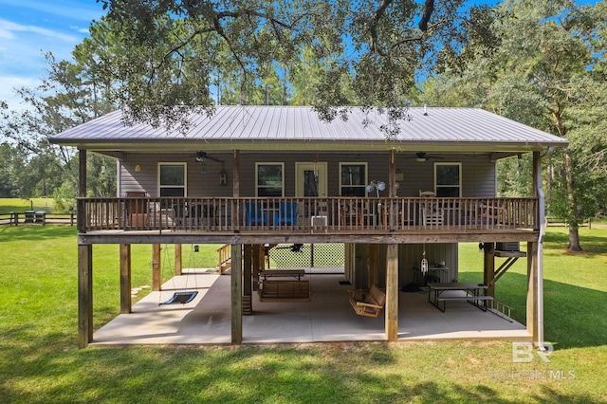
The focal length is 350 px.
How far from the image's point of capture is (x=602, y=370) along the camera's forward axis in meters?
7.61

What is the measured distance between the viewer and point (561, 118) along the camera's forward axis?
22.6 metres

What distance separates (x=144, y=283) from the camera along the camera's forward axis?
15484 millimetres

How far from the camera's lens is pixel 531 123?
21.1 metres

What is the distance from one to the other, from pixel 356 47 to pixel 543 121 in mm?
20305

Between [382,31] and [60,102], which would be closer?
[382,31]

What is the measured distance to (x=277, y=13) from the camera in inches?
327

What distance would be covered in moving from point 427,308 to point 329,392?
241 inches

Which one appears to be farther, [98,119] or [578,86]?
[578,86]

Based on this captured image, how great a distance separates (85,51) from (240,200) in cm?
3474

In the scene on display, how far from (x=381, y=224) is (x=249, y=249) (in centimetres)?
422

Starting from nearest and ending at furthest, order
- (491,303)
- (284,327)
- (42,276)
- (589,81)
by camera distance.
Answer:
1. (284,327)
2. (491,303)
3. (42,276)
4. (589,81)

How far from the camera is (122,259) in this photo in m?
11.3

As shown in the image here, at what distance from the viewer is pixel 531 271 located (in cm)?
925

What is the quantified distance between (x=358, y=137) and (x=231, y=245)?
4297 mm

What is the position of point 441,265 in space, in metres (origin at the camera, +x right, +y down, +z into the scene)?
(5.47, 2.50, 13.86)

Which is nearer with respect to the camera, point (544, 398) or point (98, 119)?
point (544, 398)

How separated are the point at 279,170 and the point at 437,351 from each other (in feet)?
23.6

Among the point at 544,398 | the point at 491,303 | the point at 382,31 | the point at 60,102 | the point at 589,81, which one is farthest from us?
the point at 60,102

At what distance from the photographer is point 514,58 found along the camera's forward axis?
71.8ft

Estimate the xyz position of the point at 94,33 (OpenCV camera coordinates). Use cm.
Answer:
(-1937, -1559, 3241)

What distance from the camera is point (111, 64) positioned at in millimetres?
7410

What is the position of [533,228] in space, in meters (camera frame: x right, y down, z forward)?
(6.09, 0.69, 9.27)
